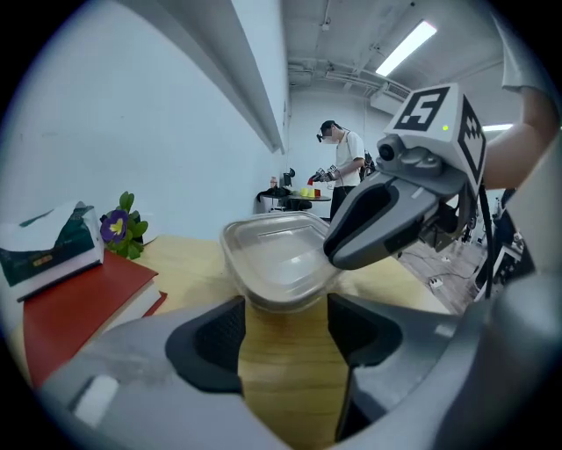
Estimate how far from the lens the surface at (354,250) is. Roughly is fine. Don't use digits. Ten centimetres.
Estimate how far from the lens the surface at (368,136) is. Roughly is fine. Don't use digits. Two hundred thirty-nine centimetres.
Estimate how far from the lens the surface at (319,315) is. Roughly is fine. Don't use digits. Twelve centimetres.
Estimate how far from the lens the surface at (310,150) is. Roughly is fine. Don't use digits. Two hundred sixty-three centimetres.
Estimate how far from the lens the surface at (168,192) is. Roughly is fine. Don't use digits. Thirty-three centimetres.
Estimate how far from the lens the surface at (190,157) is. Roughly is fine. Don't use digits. Forty centimetres.
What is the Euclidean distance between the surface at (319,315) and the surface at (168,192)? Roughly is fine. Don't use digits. Forty-eight centimetres.
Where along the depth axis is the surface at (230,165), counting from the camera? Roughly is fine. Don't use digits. Seventy-two centimetres.
